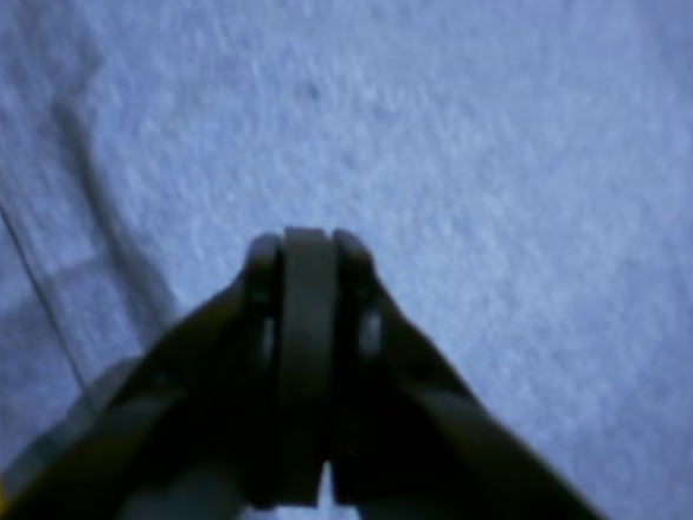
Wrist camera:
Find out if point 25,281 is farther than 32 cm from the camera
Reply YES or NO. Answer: NO
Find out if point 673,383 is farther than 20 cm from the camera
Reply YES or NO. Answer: YES
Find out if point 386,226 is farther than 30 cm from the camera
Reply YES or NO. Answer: NO
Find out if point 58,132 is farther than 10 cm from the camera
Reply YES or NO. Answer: YES
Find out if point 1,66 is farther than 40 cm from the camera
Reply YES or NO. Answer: NO
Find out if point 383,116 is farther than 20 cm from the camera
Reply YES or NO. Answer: YES
